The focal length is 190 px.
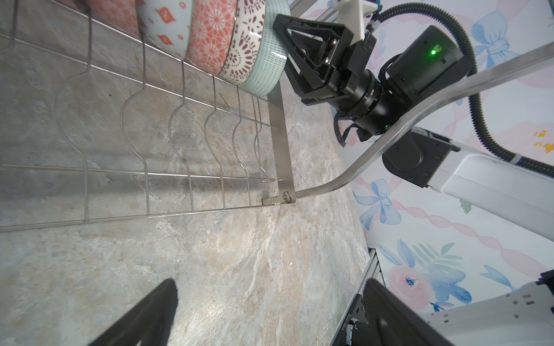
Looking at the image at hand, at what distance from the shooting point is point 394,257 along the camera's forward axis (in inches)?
25.39

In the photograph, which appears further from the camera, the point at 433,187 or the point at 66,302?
the point at 433,187

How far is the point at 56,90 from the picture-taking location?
6.65 inches

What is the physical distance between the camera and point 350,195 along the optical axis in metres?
0.610

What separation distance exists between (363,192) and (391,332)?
649 mm

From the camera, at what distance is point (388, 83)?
0.794 ft

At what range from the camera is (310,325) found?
356 mm

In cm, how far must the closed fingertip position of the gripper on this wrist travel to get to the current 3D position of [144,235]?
16.4

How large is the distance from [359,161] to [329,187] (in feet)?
0.158

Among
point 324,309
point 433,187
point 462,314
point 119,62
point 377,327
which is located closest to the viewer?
point 377,327

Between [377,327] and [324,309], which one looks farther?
[324,309]

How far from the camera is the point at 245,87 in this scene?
0.256m

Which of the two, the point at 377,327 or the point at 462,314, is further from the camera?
the point at 462,314

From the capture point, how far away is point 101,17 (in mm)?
154

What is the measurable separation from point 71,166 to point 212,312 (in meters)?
0.200

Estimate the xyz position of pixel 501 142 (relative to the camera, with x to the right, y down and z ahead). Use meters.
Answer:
(0.533, -0.076, 0.451)

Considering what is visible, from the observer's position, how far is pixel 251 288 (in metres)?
0.277

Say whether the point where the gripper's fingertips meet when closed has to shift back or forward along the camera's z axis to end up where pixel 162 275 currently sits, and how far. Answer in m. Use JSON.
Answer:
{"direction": "forward", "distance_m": 0.107}

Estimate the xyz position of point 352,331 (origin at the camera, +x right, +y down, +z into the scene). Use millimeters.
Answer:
(175, 315, 423)

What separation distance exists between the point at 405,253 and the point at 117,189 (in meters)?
0.753

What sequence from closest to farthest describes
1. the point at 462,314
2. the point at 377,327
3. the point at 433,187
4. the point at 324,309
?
the point at 377,327 → the point at 433,187 → the point at 462,314 → the point at 324,309

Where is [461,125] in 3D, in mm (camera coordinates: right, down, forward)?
(477, -121, 488)

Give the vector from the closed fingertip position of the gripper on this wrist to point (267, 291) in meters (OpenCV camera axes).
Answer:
(-0.007, 0.113, 0.203)

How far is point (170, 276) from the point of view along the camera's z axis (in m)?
0.206

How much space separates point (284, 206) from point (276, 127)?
0.460ft

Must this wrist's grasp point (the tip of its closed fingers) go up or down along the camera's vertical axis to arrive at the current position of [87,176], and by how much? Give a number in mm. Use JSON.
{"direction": "up", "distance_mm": 52}

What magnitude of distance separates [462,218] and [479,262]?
0.373 ft
